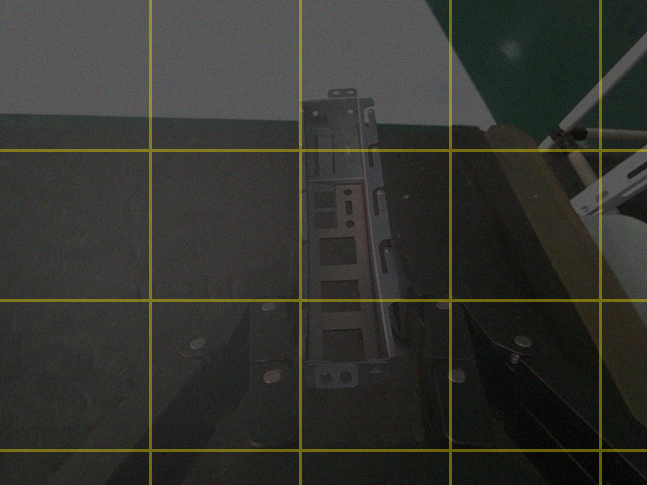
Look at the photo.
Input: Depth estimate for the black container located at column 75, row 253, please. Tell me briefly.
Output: Around 7.2 inches.
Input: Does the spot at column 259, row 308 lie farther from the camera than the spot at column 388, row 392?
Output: Nope.
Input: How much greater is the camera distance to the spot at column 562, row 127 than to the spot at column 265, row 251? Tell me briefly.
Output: 31.5 inches, approximately.
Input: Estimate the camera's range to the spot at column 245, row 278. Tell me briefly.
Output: The spot at column 245, row 278 sits about 7.8 inches away.
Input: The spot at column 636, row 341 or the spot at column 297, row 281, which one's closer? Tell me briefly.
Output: It's the spot at column 297, row 281.
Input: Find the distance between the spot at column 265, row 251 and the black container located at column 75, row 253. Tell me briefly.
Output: Roughly 3.2 inches in a straight line.
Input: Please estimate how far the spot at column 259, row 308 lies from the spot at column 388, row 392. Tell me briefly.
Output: About 3.8 inches.
